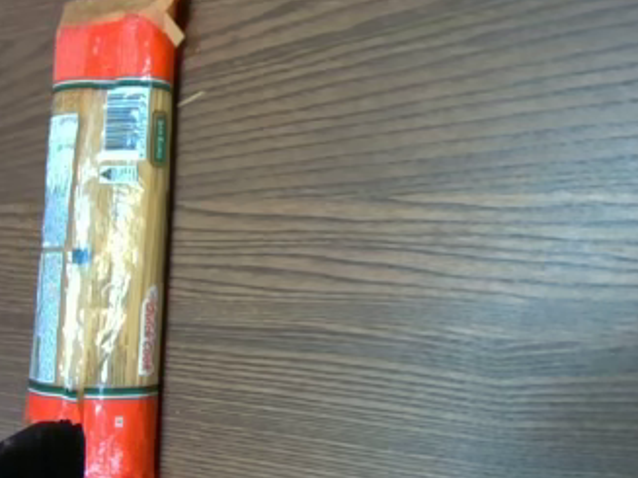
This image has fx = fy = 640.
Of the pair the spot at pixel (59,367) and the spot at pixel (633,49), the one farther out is the spot at pixel (59,367).
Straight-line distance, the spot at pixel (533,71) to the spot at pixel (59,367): 313 mm.
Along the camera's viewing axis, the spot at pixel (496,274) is 314 mm out.
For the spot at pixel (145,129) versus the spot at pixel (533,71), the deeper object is the spot at pixel (145,129).
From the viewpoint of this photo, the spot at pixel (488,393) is 310 mm away.
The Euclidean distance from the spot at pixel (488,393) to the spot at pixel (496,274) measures 59 mm.
